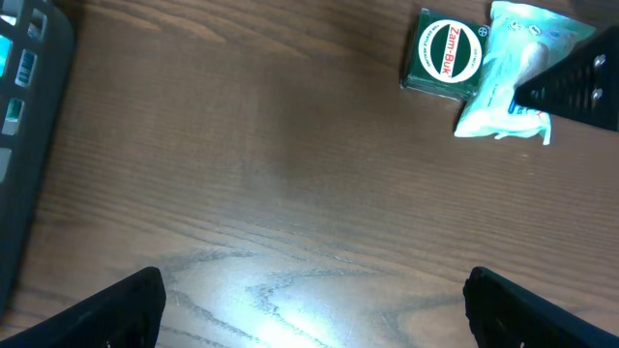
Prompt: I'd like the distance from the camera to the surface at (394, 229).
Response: 281 mm.

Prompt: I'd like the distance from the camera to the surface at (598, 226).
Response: 286 mm.

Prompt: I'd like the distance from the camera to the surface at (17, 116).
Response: 228 mm.

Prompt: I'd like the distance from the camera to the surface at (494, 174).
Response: 287 mm.

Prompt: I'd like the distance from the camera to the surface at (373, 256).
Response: 279 mm.

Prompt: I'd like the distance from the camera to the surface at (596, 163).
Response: 290 mm.

